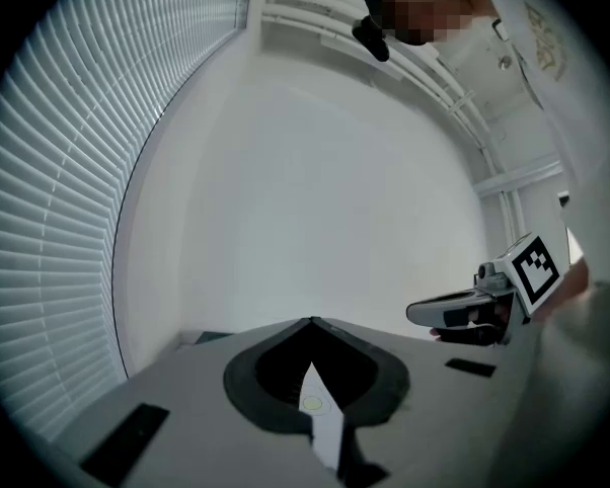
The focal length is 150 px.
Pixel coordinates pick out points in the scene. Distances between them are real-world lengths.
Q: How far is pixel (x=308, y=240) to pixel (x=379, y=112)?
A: 1148 mm
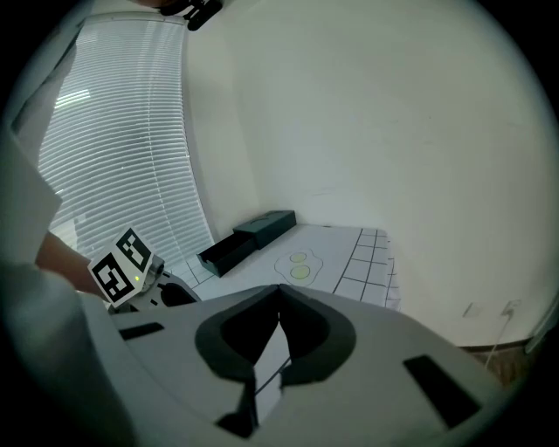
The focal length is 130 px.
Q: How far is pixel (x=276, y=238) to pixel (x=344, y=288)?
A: 320 mm
